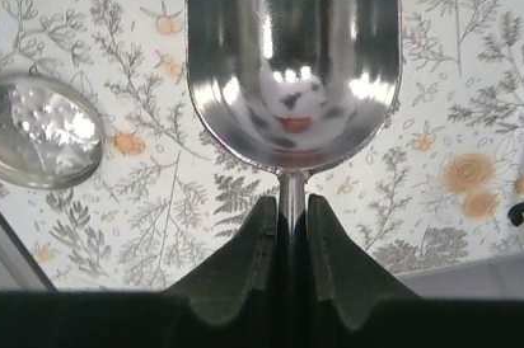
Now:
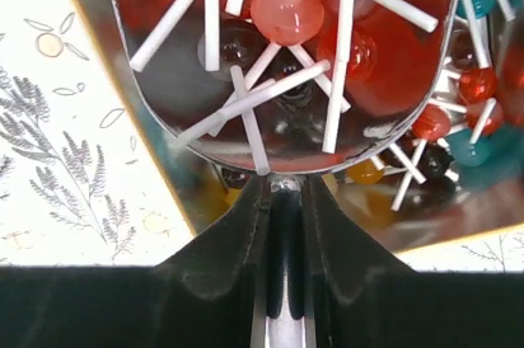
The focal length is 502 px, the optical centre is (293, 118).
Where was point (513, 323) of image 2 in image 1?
on the gripper
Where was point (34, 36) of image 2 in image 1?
out of view
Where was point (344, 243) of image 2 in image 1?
on the gripper
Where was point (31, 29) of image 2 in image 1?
out of view
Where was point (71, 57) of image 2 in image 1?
out of view
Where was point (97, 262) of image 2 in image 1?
out of view
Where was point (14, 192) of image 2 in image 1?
out of view
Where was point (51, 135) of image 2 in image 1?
out of view
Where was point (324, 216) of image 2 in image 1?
on the gripper
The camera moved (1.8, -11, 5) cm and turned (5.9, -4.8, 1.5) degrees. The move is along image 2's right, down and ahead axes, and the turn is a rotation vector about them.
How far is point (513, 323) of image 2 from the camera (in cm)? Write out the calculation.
Same point in image 1: it moves with the camera, so can't triangulate
Estimated depth ≈ 3.2 cm
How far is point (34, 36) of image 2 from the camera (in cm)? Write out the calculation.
Same point in image 1: out of view, so can't triangulate
Estimated depth ≈ 17.6 cm
